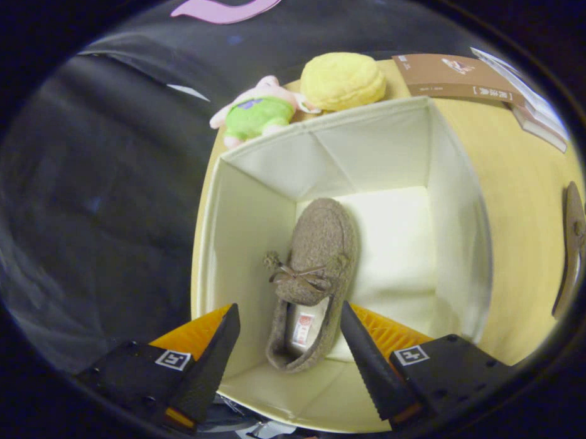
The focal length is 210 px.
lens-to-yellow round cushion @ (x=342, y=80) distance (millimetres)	252
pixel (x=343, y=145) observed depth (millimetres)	166
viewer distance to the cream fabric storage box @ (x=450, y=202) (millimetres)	126
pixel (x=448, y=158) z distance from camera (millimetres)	108
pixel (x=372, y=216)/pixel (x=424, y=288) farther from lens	pixel (x=372, y=216)
